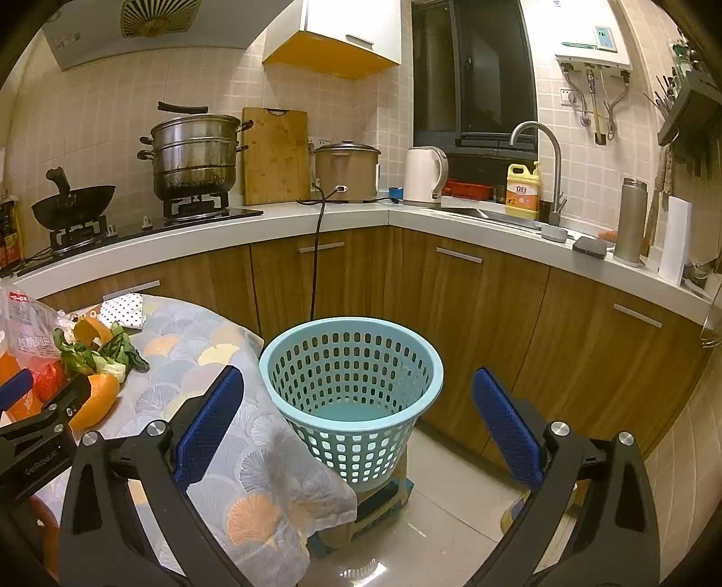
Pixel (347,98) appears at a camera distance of 120.8 cm.
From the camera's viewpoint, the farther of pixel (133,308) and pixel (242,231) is pixel (242,231).
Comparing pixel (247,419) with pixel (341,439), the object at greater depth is pixel (341,439).
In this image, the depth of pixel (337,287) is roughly 82.7 cm.
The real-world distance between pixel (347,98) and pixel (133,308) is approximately 140.2 cm.
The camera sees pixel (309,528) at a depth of 22.4 cm.
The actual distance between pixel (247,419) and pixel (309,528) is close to 15.2 cm.
